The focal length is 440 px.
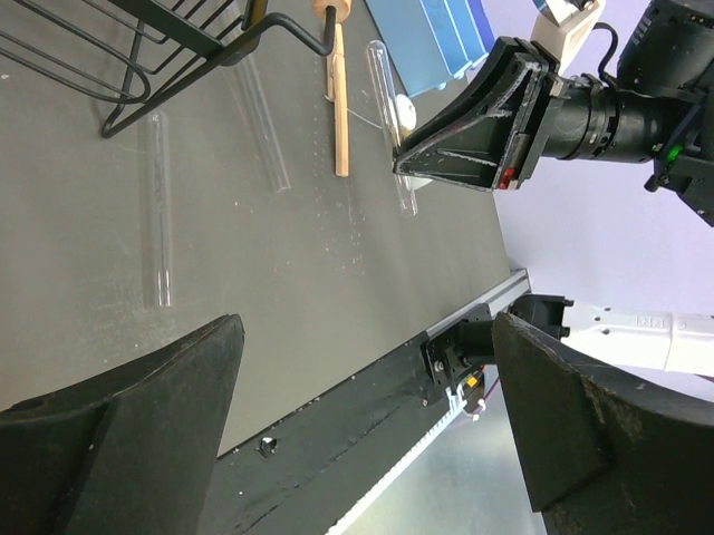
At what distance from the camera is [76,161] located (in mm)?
284

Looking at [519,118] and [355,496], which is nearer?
[519,118]

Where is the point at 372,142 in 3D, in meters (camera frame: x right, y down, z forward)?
(0.012, -0.156, 0.538)

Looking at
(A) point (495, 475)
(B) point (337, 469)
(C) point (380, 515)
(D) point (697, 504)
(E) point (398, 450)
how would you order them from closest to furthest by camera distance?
(D) point (697, 504) < (B) point (337, 469) < (C) point (380, 515) < (E) point (398, 450) < (A) point (495, 475)

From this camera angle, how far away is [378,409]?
1.552ft

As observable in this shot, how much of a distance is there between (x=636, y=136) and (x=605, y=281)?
52.4cm

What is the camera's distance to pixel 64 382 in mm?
263

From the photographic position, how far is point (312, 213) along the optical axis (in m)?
0.444

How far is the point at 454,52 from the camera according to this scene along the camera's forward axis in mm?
616

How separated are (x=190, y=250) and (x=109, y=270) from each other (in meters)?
0.060

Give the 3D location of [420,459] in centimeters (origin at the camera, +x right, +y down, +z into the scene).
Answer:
(6.8, 22.8, 51.7)

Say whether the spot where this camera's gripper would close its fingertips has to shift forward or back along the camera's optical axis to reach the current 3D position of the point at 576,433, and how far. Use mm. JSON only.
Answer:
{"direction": "back", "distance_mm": 61}

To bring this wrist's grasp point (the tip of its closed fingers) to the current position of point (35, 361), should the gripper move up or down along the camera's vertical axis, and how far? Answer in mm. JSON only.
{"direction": "down", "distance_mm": 36}

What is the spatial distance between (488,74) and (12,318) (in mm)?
352

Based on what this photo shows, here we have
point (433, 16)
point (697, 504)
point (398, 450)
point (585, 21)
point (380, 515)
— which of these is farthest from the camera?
point (433, 16)

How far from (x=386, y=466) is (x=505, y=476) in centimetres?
30.8

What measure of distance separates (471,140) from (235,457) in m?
0.305

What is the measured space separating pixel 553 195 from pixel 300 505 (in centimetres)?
67.8

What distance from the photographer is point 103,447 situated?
73 mm

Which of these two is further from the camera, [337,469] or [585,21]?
[337,469]

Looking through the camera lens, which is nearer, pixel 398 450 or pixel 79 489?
pixel 79 489

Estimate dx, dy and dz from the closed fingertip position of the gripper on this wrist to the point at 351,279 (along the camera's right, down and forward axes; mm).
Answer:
(-13, -7, 325)

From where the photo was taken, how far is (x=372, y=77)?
0.548 metres

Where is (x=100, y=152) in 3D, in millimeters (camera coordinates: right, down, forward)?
(-180, -80, 297)

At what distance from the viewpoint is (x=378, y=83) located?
0.573 m

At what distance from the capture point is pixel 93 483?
70 millimetres

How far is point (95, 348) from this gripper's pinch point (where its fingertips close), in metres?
0.218
